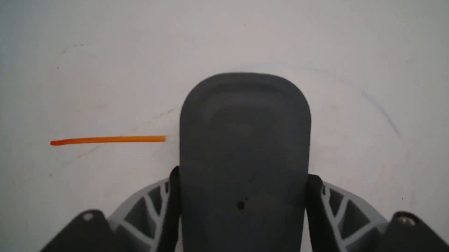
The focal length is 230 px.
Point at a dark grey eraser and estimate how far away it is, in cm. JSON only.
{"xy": [244, 188], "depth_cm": 9.8}
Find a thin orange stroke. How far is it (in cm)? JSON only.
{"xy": [108, 139], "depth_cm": 10.7}
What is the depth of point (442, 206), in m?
0.150
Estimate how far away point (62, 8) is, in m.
0.093
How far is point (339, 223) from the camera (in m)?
0.077
